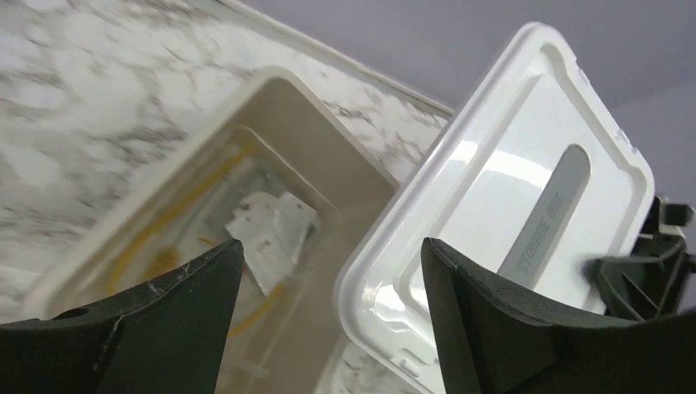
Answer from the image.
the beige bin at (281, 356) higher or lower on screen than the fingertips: lower
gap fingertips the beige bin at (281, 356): 0.295 metres
